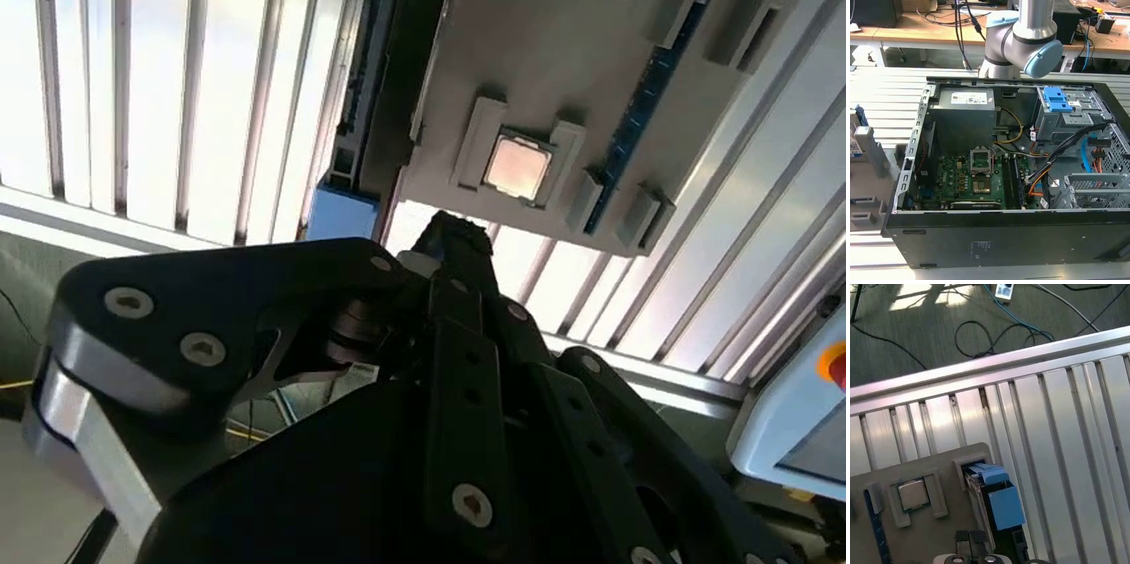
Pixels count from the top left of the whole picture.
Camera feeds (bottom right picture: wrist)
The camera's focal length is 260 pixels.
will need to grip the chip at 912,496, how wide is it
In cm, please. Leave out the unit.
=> 3.2
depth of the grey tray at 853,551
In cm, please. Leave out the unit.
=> 32.5
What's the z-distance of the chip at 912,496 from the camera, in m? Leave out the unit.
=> 0.315
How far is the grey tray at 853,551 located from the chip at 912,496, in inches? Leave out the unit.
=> 4.2
